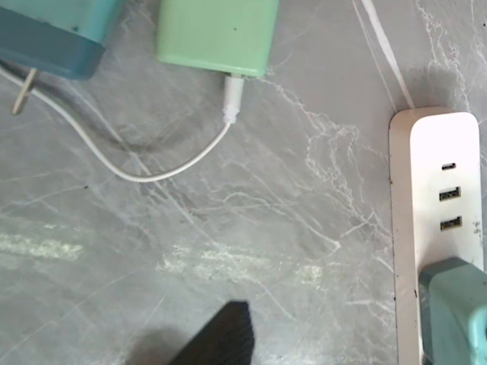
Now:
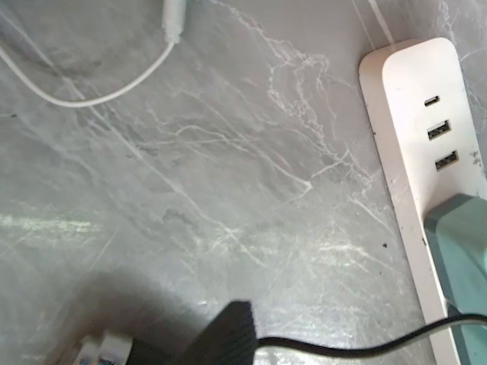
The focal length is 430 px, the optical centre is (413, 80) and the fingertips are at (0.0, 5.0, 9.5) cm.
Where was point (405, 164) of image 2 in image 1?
[414, 225]
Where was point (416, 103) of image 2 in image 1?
[434, 168]
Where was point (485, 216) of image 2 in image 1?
[476, 283]
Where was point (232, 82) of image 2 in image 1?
[274, 152]
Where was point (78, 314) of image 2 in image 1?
out of view
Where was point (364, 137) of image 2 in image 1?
[387, 199]
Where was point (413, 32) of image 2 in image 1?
[433, 101]
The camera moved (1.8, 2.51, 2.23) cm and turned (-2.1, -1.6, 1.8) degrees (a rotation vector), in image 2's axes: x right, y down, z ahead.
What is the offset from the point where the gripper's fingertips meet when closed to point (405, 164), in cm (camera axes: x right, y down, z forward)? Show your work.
In image 1: (414, 225)
Lens distortion: small, but non-square pixels can throw off triangulation
Estimated depth ≈ 18.8 cm
Right of the camera ≈ -0.4 cm
Down from the camera ≈ 3.5 cm
Offset = (right, down, depth) - fingertips = (-0.4, 3.5, 18.8) - (0.0, 5.0, 9.5) = (-0.4, -1.5, 9.3) cm
Between the fingers? no
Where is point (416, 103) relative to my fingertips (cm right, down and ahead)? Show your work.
In image 1: (434, 168)
Lens distortion: small, but non-square pixels can throw off triangulation
Estimated depth ≈ 18.9 cm
Right of the camera = (x - centre x) * depth / focal length = (416 - 413) * 18.9 / 430 = 0.1 cm
Down from the camera = (y - centre y) * depth / focal length = (103 - 80) * 18.9 / 430 = 1.0 cm
Offset = (right, down, depth) - fingertips = (0.1, 1.0, 18.9) - (0.0, 5.0, 9.5) = (0.1, -4.0, 9.4) cm
Between the fingers? no
